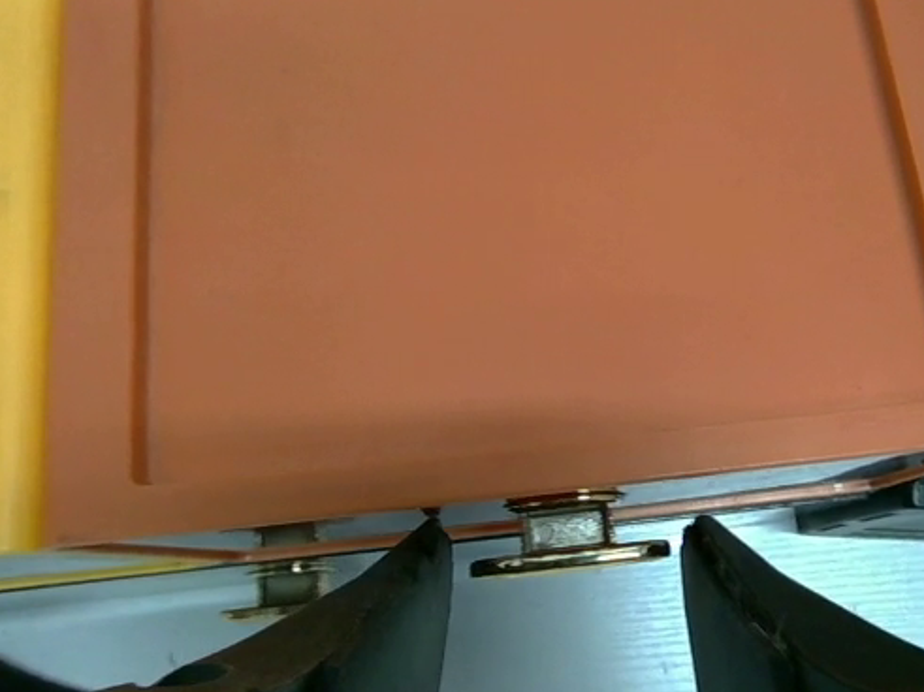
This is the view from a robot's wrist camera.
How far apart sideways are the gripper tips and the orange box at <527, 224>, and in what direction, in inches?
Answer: 0.2 inches left
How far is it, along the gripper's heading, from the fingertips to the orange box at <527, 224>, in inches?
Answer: ~1.0 inches
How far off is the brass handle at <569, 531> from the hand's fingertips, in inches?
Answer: ~0.8 inches
